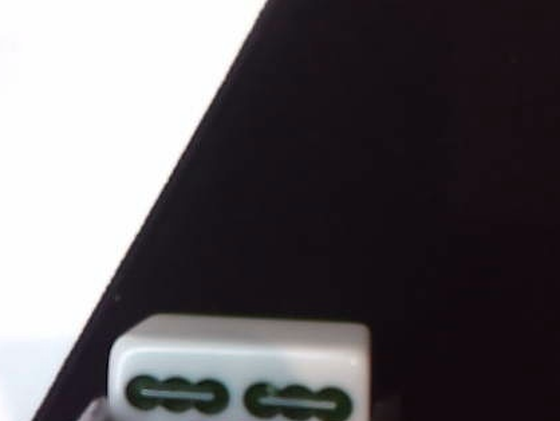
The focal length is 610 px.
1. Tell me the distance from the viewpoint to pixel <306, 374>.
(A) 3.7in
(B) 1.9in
(A) 3.7in
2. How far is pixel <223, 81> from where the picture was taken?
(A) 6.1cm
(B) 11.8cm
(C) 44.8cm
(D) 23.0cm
(B) 11.8cm
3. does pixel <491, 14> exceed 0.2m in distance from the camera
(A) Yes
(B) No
(B) No
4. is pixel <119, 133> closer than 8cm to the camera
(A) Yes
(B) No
(B) No
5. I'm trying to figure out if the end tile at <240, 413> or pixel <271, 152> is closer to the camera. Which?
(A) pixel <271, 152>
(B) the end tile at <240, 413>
(B) the end tile at <240, 413>
